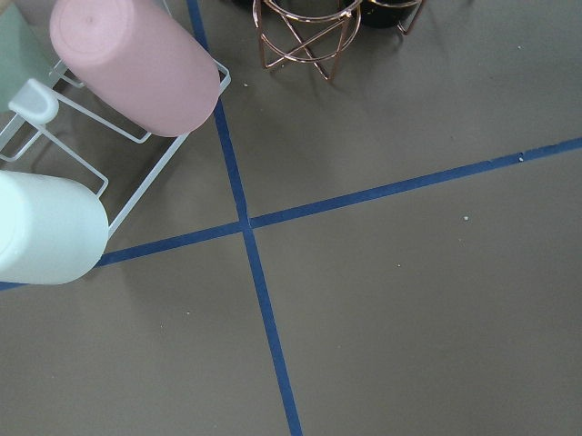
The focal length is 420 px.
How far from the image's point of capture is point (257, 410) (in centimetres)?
36.5

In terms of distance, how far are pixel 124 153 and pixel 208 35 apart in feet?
0.44

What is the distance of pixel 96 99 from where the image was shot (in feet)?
1.27

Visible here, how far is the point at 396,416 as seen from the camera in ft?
1.21

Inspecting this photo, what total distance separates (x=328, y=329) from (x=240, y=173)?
16.1 cm

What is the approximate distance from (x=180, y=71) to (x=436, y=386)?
329 millimetres

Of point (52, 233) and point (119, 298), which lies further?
point (119, 298)

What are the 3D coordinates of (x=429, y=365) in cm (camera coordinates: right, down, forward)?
(12.2, 12.8, 37.3)

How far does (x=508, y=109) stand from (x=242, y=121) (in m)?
0.25

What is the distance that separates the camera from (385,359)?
0.37 m

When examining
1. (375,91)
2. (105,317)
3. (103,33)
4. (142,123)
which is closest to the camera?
(103,33)

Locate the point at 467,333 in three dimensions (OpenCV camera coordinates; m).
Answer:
(0.157, 0.101, 0.377)

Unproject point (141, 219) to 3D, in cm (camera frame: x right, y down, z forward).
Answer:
(-13.4, -0.1, 37.8)

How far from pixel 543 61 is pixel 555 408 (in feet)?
1.05

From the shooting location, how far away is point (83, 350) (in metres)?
0.36

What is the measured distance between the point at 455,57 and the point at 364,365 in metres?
0.30

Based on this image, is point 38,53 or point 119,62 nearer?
point 119,62

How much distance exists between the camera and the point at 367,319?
0.38 metres

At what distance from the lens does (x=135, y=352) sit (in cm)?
36.6

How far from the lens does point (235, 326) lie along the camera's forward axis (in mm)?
371

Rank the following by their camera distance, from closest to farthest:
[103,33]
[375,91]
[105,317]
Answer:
1. [103,33]
2. [105,317]
3. [375,91]

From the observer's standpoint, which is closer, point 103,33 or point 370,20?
point 103,33

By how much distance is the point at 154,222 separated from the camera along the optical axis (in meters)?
0.38
